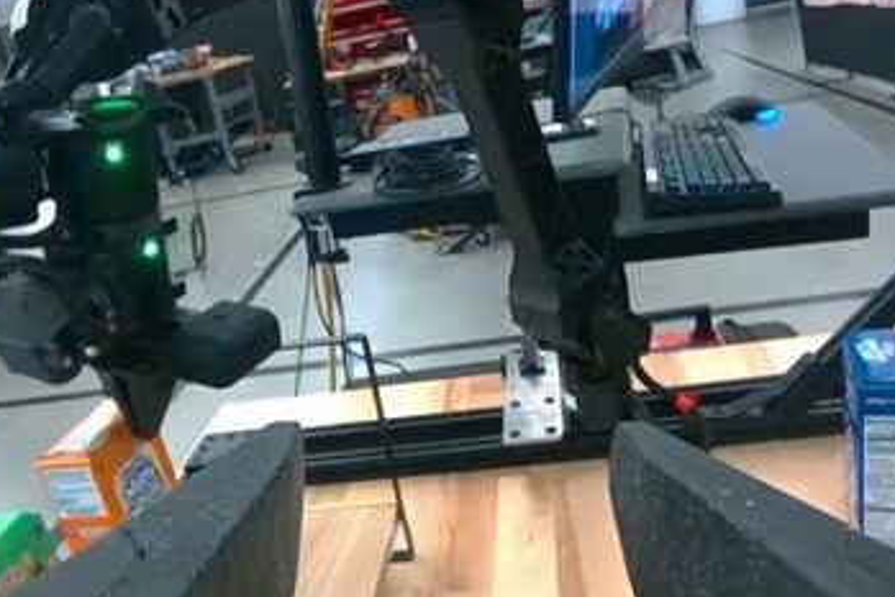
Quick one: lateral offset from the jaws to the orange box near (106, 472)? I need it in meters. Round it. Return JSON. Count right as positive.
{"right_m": -0.18}

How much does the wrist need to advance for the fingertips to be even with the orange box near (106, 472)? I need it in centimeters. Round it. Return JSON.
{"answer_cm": 35}

